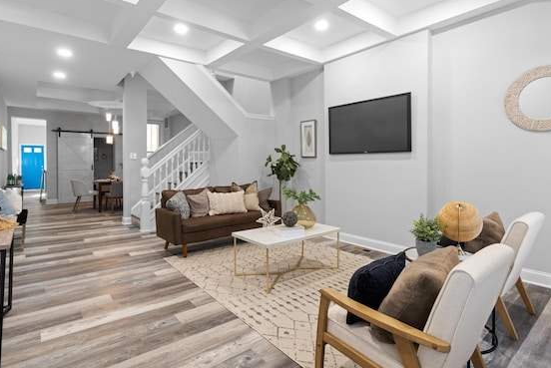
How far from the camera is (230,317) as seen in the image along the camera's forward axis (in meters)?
2.49

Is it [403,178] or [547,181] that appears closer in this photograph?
[547,181]

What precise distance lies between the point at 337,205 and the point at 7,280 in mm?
4082

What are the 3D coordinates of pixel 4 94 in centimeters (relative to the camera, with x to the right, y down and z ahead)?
(-614, -204, 725)

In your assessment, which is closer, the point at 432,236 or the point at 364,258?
the point at 432,236

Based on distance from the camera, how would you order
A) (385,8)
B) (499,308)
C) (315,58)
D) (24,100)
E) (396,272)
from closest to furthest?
(396,272) < (499,308) < (385,8) < (315,58) < (24,100)

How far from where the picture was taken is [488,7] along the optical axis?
10.7 feet

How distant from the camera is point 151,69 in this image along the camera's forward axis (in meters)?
5.07

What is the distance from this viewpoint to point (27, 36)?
394 centimetres

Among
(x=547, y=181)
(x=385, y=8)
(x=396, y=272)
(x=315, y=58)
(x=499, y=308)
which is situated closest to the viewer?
(x=396, y=272)

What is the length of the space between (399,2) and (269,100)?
4.43 m

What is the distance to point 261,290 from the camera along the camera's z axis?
300 cm

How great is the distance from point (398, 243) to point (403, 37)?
260 cm

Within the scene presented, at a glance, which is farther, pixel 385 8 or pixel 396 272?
pixel 385 8

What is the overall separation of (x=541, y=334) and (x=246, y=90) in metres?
6.59

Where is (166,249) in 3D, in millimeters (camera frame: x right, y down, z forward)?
(-1468, 885, 4317)

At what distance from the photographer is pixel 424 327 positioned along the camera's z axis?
122 cm

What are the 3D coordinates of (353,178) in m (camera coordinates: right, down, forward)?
(1.13, -0.09, 4.64)

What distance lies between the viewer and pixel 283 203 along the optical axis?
596cm

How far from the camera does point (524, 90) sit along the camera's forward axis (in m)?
3.12

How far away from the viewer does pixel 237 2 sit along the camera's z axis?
11.5 ft

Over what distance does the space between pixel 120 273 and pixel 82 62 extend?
352 cm

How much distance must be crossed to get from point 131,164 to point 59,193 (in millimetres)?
4916
